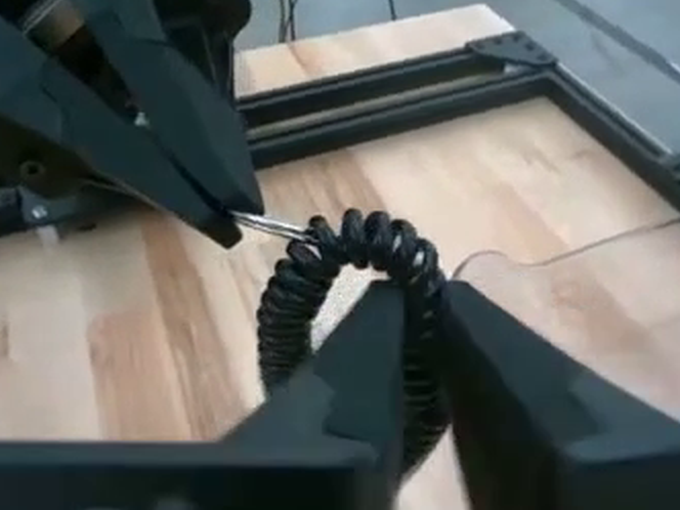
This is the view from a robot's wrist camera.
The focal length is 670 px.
How far apart are the jaw tips and the black coiled spring keychain at (379,240), in cm? Answer: 1.2 centimeters.
